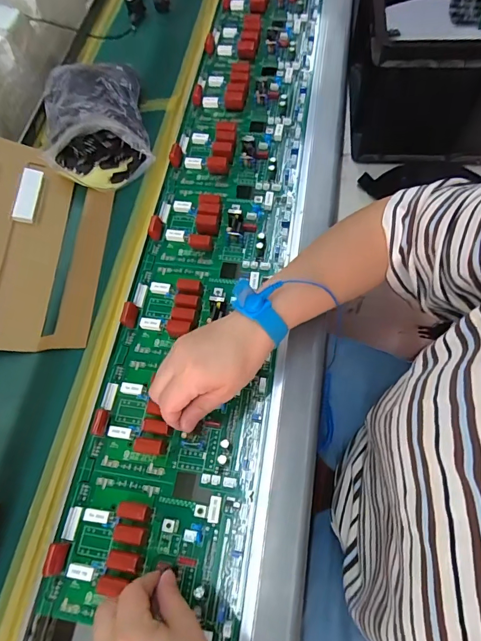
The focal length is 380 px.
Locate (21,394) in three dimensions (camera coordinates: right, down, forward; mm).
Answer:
(-239, 82, 421)

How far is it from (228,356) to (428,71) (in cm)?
61.1

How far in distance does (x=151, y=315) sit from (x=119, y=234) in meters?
0.119

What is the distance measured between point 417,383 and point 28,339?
392 millimetres

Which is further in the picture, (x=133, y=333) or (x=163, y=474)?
(x=133, y=333)

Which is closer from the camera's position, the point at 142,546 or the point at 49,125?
the point at 142,546

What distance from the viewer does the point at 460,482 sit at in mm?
220

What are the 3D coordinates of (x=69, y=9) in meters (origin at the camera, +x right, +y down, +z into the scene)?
(-0.285, -0.519, 0.674)

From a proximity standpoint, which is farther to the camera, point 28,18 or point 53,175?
point 28,18

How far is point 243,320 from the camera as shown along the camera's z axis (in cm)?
33.0

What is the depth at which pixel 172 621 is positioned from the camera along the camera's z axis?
0.262m

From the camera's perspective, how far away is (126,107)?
1.672ft

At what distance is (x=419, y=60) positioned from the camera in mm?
615

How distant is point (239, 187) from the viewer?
1.664 feet

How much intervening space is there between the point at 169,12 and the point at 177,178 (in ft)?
1.154

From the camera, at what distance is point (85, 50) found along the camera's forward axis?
631 mm

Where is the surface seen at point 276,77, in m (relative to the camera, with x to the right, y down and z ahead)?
(0.054, -0.359, 0.586)

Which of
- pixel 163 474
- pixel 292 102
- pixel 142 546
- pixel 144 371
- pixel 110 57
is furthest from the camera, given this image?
pixel 110 57

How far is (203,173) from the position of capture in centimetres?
52.5

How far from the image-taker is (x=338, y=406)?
0.533 m

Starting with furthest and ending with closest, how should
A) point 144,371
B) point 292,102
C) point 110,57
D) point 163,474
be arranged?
point 110,57 > point 292,102 > point 144,371 > point 163,474

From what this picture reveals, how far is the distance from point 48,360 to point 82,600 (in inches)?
9.43

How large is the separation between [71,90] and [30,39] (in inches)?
8.08
